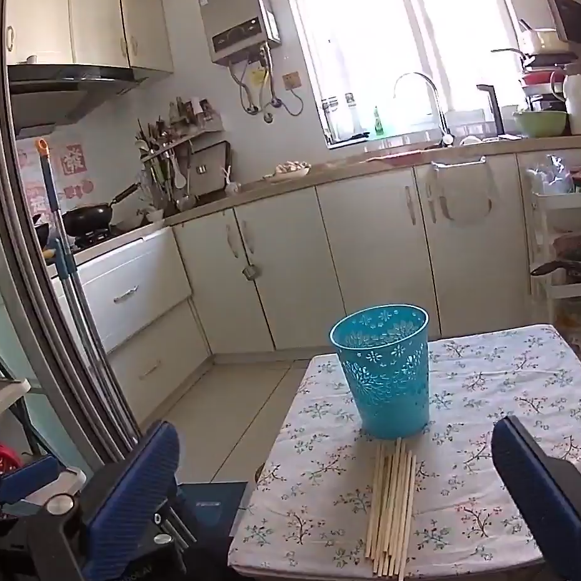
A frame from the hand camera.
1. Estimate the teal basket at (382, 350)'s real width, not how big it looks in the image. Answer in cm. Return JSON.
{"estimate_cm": 11.2}
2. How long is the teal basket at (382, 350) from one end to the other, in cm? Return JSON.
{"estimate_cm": 19.3}
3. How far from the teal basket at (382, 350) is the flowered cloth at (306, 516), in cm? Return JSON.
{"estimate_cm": 22.3}
